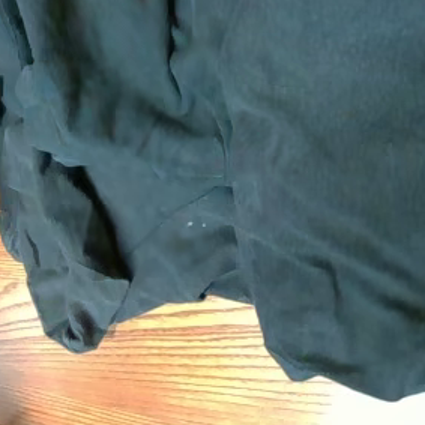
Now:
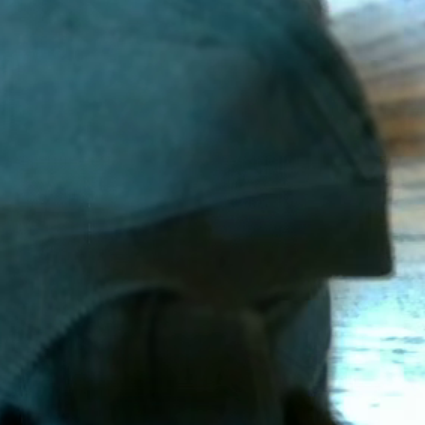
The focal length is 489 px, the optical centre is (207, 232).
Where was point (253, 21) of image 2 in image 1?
out of view
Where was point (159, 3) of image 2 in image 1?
out of view
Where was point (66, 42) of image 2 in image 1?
out of view
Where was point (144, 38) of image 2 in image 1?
out of view
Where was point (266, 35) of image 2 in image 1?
out of view
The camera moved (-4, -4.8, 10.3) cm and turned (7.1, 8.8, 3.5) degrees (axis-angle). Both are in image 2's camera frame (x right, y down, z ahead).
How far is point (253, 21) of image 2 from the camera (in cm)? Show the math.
In image 1: out of view, so can't triangulate
Depth by eye: about 11.4 cm
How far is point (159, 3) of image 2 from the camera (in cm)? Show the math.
In image 1: out of view, so can't triangulate
Depth by eye: about 11.6 cm
